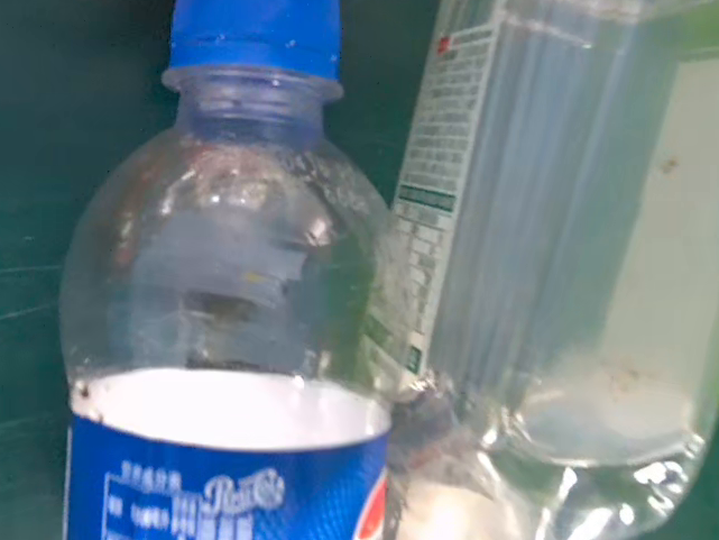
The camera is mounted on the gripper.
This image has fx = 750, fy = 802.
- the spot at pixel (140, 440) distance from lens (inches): 4
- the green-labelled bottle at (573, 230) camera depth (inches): 5
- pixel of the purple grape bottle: No purple grape bottle in this image
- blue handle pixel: Can't see any blue handle
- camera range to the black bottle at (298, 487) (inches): Black bottle not found
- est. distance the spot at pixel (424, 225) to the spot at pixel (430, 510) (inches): 2
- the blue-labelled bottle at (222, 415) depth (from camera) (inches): 4
